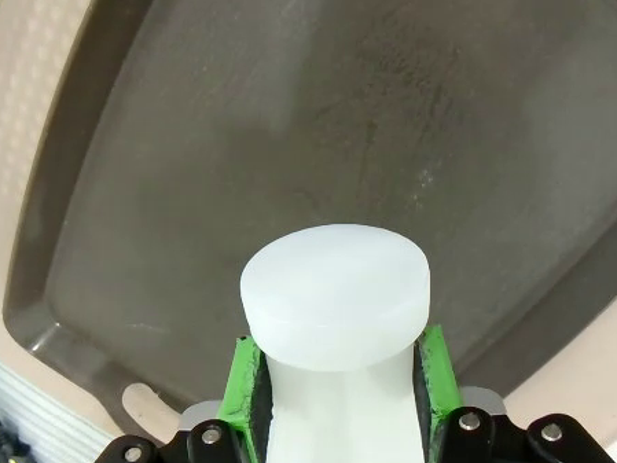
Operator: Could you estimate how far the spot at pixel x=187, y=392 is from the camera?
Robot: approximately 34cm
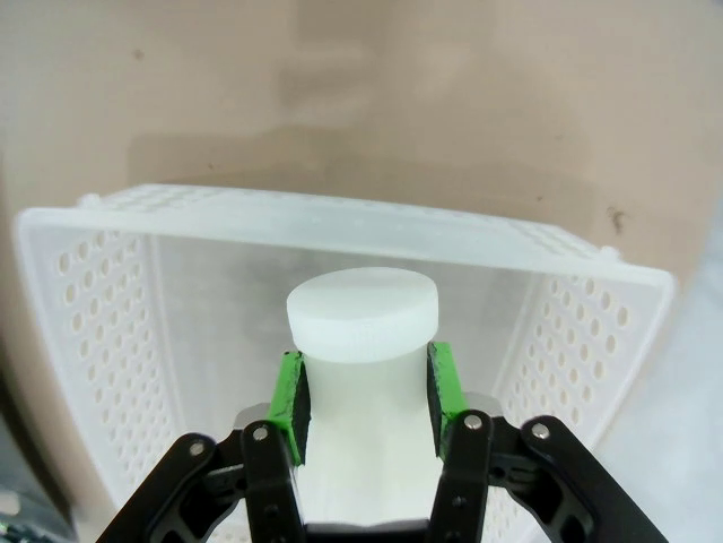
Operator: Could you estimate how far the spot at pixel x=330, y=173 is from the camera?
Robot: approximately 17cm
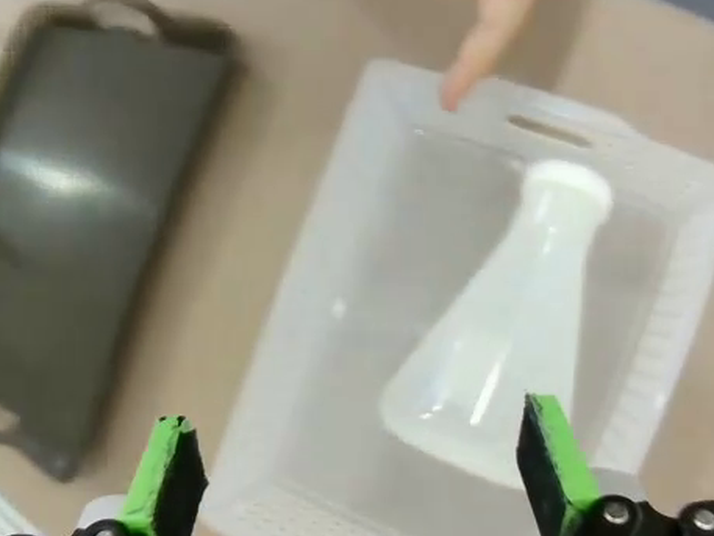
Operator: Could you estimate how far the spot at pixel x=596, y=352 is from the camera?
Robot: approximately 33cm
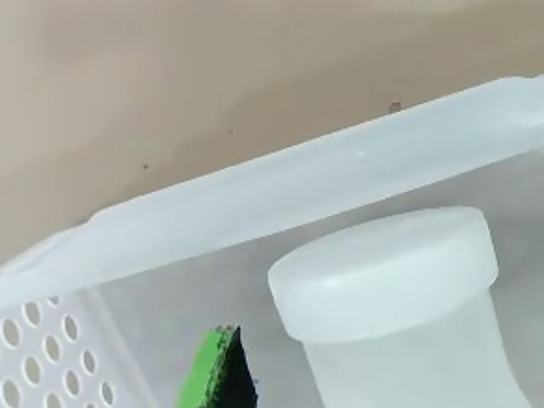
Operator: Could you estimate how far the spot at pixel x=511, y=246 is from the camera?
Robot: approximately 17cm
